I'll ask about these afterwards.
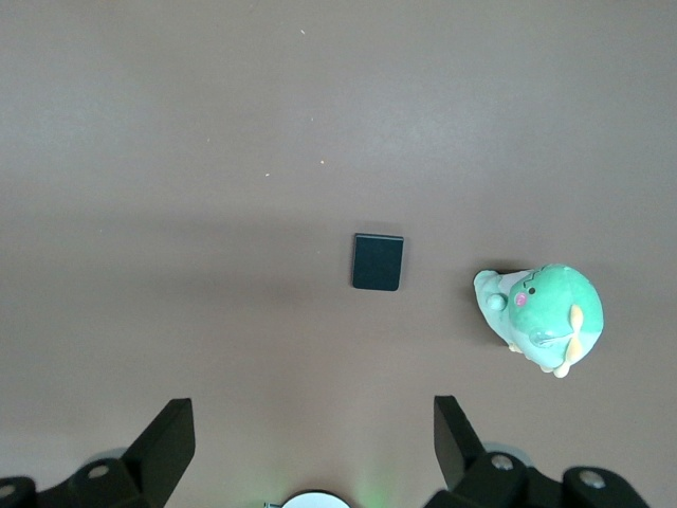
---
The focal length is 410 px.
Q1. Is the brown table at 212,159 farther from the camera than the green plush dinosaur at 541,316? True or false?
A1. True.

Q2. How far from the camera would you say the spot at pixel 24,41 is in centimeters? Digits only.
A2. 57.4

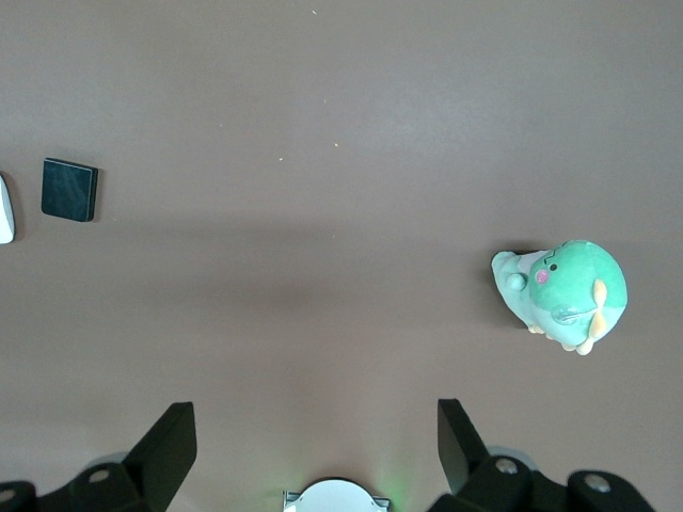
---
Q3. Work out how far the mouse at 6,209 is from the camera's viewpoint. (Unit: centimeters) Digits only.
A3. 61.6

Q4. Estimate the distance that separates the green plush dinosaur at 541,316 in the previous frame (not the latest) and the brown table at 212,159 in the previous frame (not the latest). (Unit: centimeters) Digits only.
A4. 48.9

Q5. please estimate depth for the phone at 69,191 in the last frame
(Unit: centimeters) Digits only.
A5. 60.7

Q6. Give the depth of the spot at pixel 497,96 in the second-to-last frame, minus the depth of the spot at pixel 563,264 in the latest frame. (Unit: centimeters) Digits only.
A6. 10.6

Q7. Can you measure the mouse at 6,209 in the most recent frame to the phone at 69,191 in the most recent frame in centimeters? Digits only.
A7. 10.6

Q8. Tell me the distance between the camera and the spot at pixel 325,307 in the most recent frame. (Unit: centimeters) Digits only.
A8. 65.0

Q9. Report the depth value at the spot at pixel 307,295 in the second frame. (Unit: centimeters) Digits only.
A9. 64.7

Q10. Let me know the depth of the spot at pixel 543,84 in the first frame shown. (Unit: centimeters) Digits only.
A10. 56.9

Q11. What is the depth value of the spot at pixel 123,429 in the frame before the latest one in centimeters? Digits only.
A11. 69.9

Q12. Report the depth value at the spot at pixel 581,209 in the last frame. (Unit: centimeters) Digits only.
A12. 60.4

